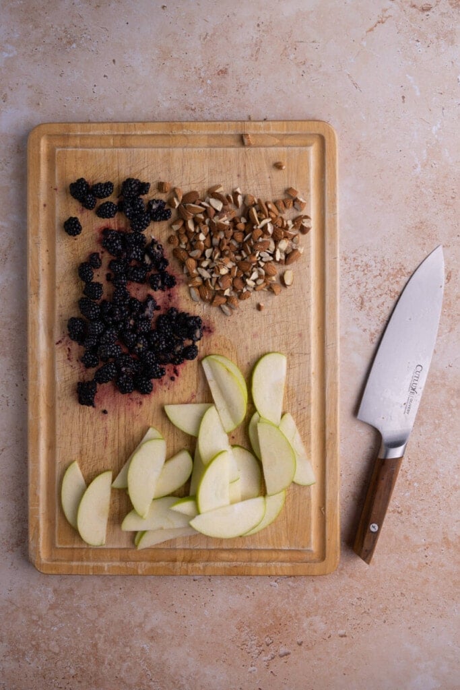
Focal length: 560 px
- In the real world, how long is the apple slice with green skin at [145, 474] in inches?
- 2.8 in
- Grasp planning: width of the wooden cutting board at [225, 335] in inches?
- 11.7 in
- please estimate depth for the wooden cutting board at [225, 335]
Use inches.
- 21.7 in
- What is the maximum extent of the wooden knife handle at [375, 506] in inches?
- 4.1 in
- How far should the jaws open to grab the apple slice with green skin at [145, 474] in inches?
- 1.1 in
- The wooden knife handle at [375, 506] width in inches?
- 0.9 in
